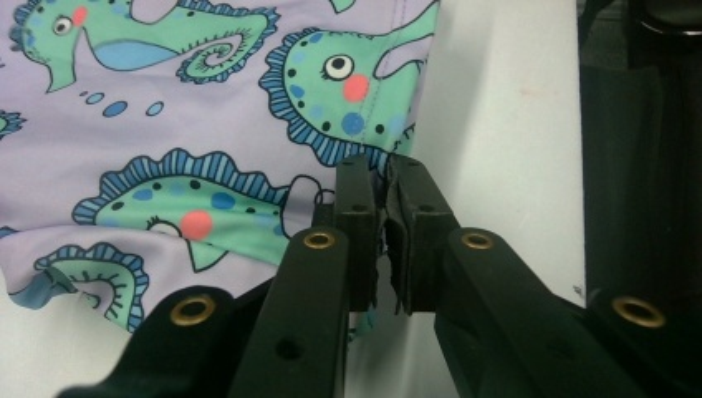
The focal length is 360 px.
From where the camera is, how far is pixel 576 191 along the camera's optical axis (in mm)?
113

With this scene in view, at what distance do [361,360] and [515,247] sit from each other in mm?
56

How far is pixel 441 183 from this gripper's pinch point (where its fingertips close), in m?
0.024

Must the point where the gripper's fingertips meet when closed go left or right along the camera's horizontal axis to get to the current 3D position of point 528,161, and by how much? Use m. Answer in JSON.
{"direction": "right", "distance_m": 0.050}

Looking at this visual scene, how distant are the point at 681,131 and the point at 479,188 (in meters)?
0.165

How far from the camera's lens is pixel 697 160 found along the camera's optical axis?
0.597 ft

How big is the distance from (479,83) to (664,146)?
14.3cm

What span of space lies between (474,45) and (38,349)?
0.635ft

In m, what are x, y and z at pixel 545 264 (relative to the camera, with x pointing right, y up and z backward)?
(0.057, -0.019, -0.104)

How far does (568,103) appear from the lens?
12.8 cm

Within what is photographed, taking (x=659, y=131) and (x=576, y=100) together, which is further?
(x=659, y=131)

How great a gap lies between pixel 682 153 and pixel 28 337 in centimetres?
30.0

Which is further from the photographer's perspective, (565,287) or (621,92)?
(621,92)

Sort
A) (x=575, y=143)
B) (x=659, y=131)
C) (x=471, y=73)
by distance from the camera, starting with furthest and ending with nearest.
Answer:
1. (x=659, y=131)
2. (x=471, y=73)
3. (x=575, y=143)

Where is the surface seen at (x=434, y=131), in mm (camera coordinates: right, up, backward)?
(30, 25, -131)

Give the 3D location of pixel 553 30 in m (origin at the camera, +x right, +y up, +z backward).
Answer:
(0.082, 0.068, -0.145)

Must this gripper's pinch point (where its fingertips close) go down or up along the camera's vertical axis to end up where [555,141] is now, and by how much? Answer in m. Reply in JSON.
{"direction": "up", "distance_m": 0.021}

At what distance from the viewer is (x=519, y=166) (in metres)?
0.120

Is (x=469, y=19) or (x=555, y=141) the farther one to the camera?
(x=469, y=19)

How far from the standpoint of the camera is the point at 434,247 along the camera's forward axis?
7.8 cm

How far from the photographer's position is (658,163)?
198 mm

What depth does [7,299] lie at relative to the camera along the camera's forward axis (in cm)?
12.0

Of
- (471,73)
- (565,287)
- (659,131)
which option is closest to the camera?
(565,287)

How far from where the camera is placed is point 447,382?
0.096m

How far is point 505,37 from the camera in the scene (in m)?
0.147

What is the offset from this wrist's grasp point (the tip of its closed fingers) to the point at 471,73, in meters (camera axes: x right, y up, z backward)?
(0.037, 0.051, -0.030)
